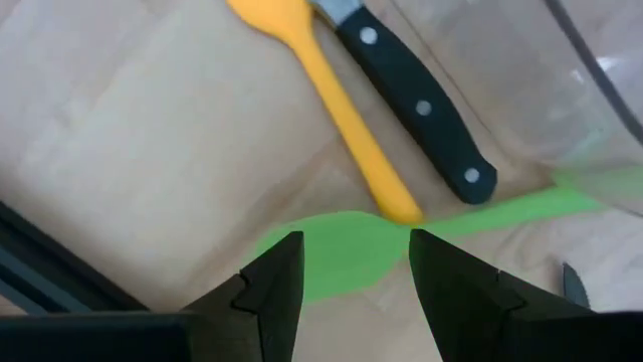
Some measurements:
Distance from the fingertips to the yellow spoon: 3.6 inches.
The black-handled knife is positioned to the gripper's right.
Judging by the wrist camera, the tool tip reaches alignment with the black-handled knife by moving up.
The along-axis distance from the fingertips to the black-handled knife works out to 1.5 inches.
